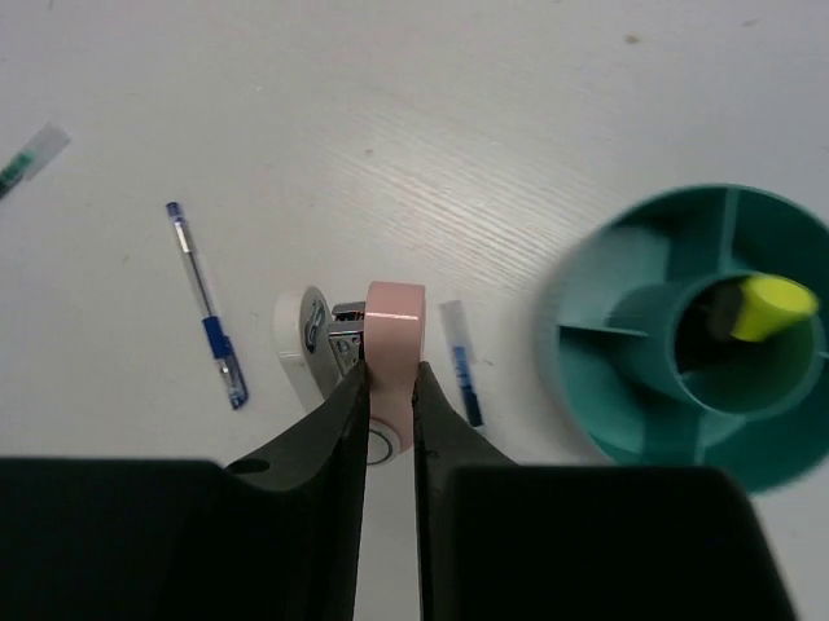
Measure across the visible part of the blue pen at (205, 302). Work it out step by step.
Real size ≈ 14.8 cm
Opposite edges: (169, 203), (242, 404)
Size in pixels = √((242 − 169)² + (404 − 203)²) = 214 px
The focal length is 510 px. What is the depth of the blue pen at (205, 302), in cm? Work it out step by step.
Depth = focal length × real size ÷ size in pixels = 510 × 14.8 ÷ 214 = 35.3 cm
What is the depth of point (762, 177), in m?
0.324
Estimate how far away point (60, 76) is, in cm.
36.1
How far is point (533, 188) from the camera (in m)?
0.335
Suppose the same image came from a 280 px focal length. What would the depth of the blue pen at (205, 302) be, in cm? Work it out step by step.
Depth = focal length × real size ÷ size in pixels = 280 × 14.8 ÷ 214 = 19.4 cm
